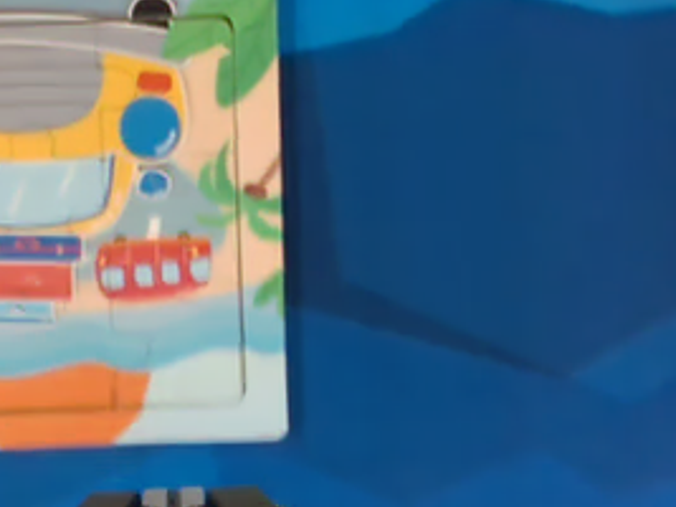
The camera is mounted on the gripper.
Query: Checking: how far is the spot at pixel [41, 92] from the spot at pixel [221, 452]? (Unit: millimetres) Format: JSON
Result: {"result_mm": 129}
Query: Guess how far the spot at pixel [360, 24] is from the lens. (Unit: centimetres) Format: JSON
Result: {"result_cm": 33.6}
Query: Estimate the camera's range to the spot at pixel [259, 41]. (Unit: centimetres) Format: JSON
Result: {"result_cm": 33.0}
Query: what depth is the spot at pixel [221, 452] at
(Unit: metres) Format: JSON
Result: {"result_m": 0.370}
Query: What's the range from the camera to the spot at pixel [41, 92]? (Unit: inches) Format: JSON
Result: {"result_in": 12.9}
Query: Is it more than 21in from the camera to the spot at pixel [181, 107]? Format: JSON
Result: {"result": false}
